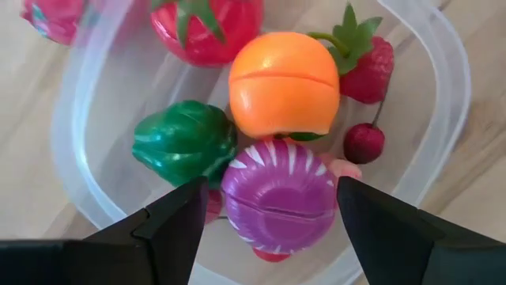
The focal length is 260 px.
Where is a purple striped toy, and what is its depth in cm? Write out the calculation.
Position in the image: (276, 194)
Edge pixels: (242, 151), (315, 241)
Span in the image = sqrt((315 - 242)**2 + (241 - 151)**2) = 116 px
Real span ~ 5.0 cm
Depth = focal length * real span / span in the image = 260 * 5.0 / 116 = 11.2 cm
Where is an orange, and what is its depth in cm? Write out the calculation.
Position in the image: (285, 85)
Edge pixels: (229, 86), (339, 82)
Span in the image = sqrt((339 - 229)**2 + (86 - 82)**2) = 110 px
Real span ~ 4.7 cm
Depth = focal length * real span / span in the image = 260 * 4.7 / 110 = 11.1 cm
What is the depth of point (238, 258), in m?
0.18
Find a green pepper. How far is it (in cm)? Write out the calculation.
Position in the image: (183, 142)
Edge pixels: (164, 178), (206, 105)
Span in the image = sqrt((206 - 164)**2 + (178 - 105)**2) = 84 px
Real span ~ 4.1 cm
Depth = focal length * real span / span in the image = 260 * 4.1 / 84 = 12.7 cm
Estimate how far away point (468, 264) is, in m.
0.05
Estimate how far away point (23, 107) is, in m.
0.19
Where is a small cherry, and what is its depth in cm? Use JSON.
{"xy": [364, 142], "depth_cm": 14.2}
